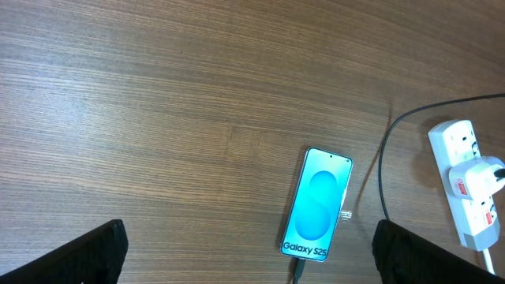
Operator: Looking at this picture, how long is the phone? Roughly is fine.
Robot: 146 millimetres
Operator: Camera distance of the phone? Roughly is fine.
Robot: 341 millimetres
